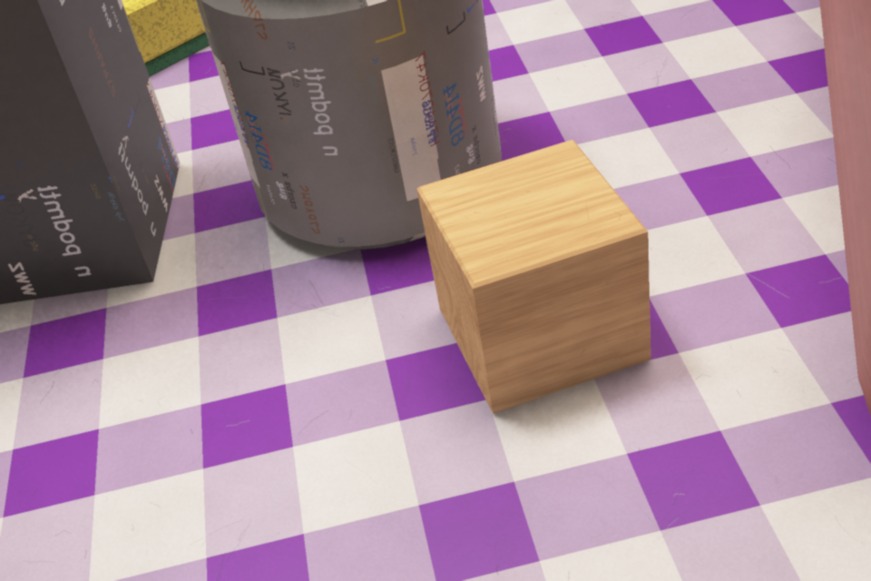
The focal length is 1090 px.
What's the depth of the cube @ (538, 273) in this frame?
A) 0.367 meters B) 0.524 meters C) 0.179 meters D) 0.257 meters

D

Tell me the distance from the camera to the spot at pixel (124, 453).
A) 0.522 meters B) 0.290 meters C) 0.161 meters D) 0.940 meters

B

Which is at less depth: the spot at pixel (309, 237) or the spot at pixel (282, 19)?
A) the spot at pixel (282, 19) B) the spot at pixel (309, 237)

A

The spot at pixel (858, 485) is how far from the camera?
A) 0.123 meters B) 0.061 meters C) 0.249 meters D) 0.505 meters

C

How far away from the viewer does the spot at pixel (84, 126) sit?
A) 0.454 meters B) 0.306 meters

B

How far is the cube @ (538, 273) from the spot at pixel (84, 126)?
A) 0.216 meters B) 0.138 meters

B

